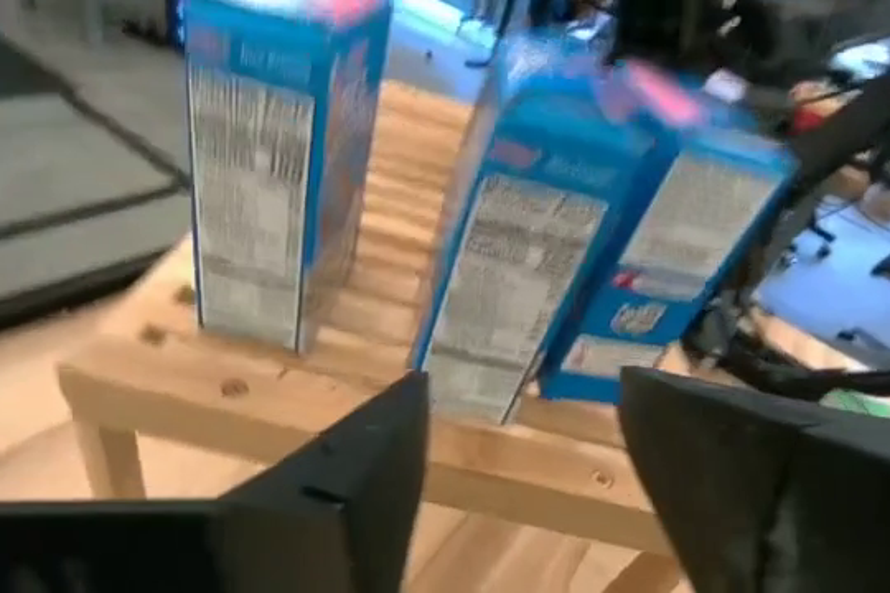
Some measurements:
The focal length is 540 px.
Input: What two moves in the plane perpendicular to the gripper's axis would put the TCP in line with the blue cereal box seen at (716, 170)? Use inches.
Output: right: 2.5, up: 1.5
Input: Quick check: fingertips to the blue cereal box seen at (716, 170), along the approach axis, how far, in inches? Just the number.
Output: 2.7
